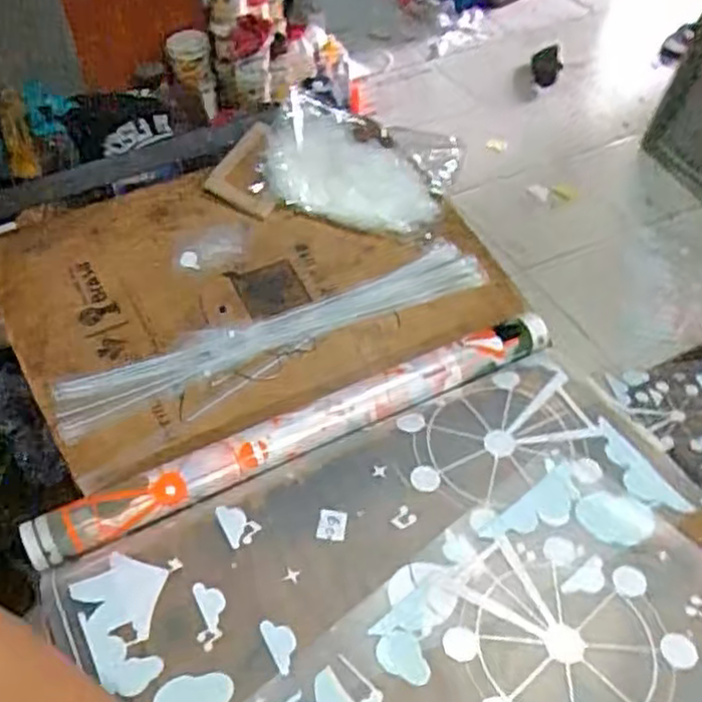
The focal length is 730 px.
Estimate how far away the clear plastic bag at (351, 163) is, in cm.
99.2
